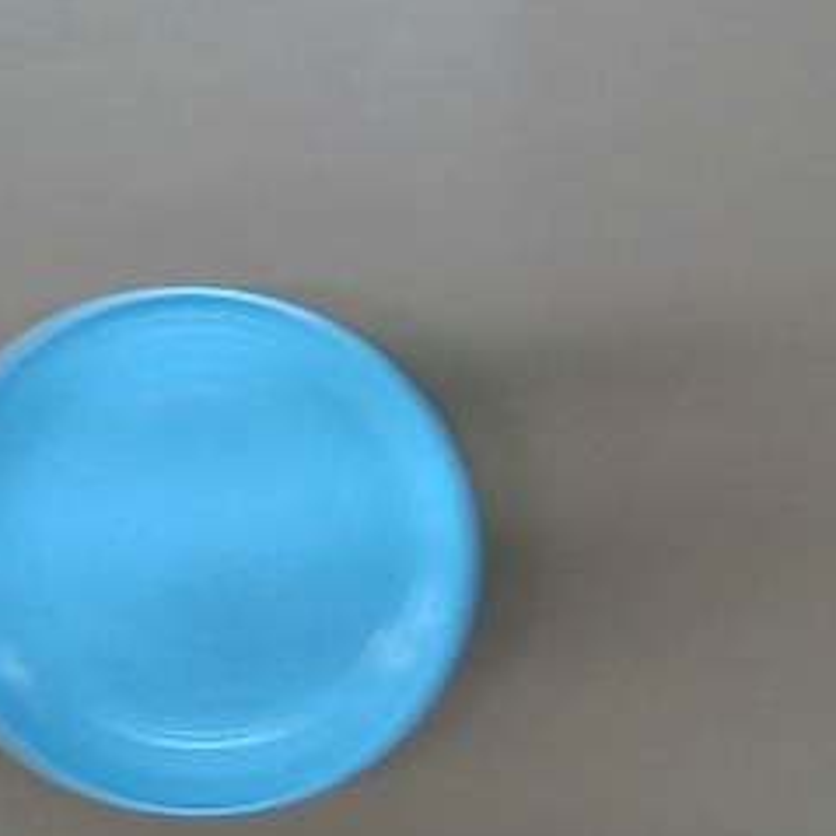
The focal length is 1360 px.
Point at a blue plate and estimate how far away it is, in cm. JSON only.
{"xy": [194, 515], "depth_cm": 50.1}
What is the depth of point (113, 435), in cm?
49.3
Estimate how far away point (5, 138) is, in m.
0.479
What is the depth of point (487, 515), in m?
0.511
